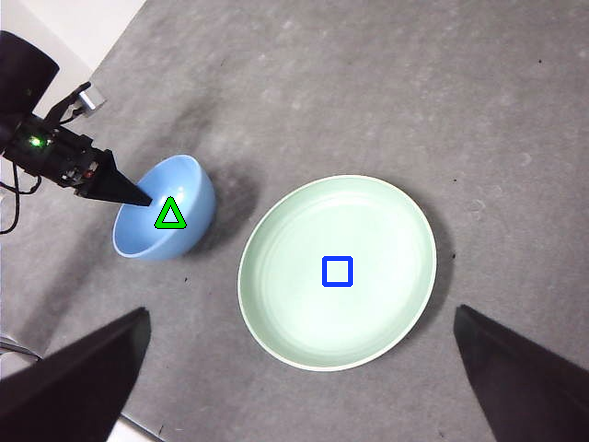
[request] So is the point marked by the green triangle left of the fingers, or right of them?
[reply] Left
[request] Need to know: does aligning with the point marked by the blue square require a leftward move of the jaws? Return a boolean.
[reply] False
